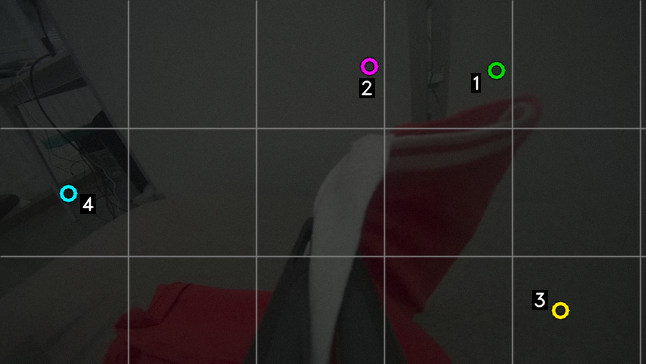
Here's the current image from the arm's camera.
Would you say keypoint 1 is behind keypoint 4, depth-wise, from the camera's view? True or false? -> False
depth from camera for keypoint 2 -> About 53.8 cm
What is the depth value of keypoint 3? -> About 19.1 cm
